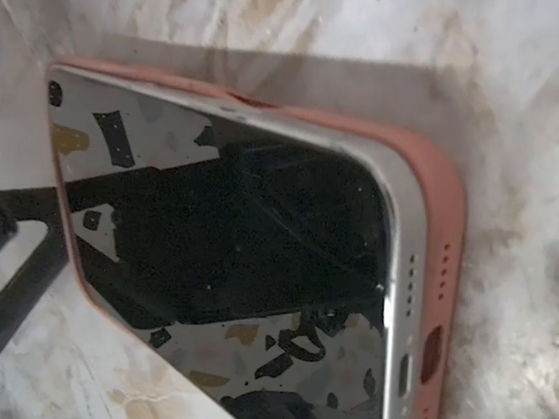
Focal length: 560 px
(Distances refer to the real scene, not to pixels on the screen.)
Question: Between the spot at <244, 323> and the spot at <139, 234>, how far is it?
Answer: about 4.8 centimetres

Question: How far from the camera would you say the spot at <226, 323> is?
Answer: about 13.4 centimetres

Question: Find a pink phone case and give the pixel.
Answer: <437, 236>

